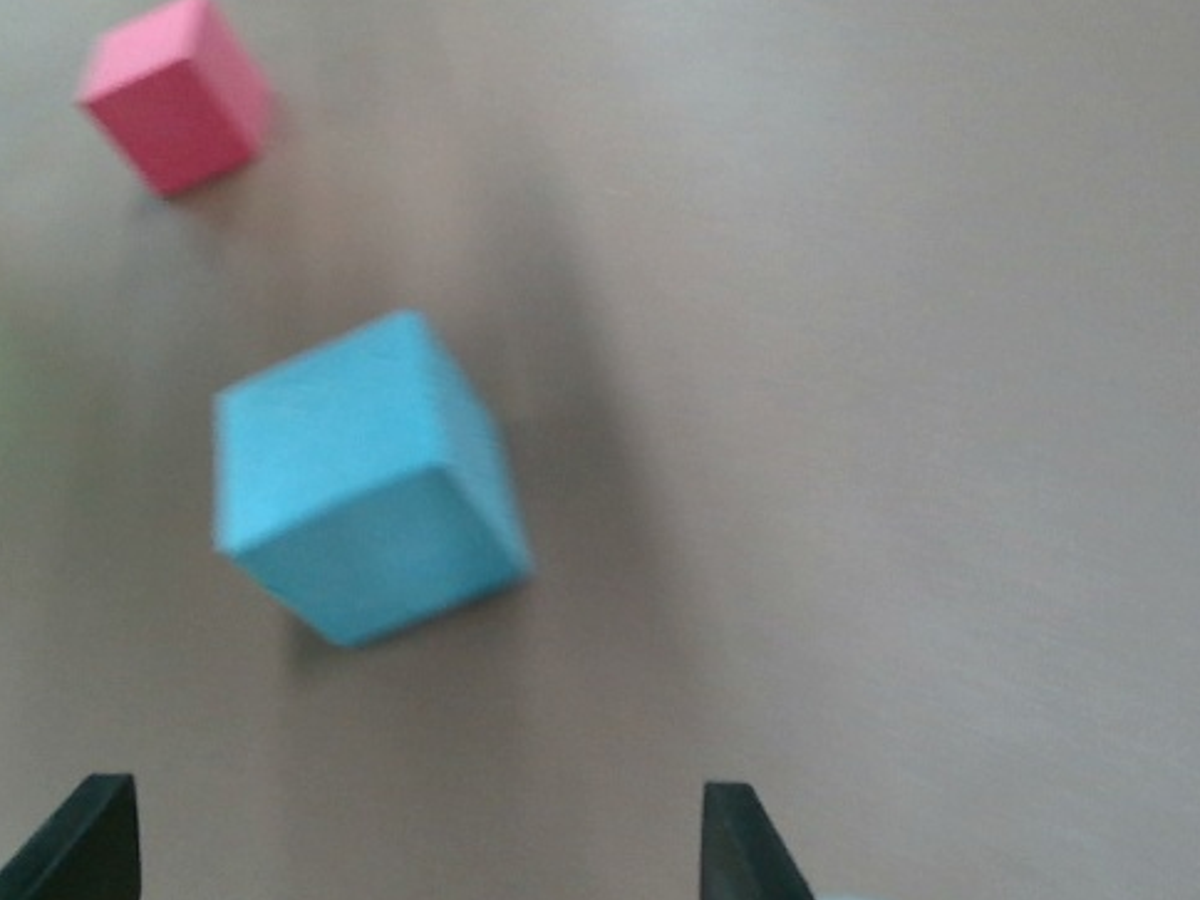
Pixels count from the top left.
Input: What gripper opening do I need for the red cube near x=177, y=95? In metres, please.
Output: 0.080 metres
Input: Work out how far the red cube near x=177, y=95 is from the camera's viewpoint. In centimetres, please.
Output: 44.7 centimetres
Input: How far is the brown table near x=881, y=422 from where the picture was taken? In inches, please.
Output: 10.4 inches
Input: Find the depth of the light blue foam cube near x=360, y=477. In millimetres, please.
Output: 240 millimetres
